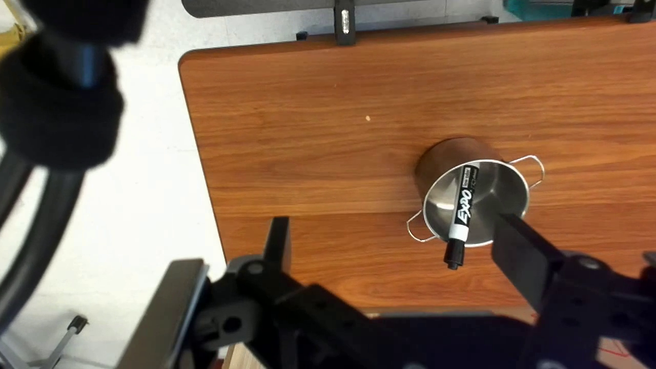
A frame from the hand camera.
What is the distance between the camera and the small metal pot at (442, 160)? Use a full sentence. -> From the viewpoint of this photo, the small metal pot at (442, 160) is 0.374m away.
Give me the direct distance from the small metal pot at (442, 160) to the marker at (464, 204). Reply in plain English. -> Straight-line distance, the small metal pot at (442, 160) to the marker at (464, 204): 0.051m.
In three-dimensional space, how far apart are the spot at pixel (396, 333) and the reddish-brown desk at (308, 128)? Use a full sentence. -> As the crow flies, the spot at pixel (396, 333) to the reddish-brown desk at (308, 128) is 0.347m.
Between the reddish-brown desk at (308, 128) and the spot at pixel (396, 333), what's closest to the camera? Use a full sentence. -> Between the reddish-brown desk at (308, 128) and the spot at pixel (396, 333), the one more in the foreground is the spot at pixel (396, 333).
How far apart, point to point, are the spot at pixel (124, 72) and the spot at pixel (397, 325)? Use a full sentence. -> The straight-line distance between the spot at pixel (124, 72) and the spot at pixel (397, 325) is 1.325m.
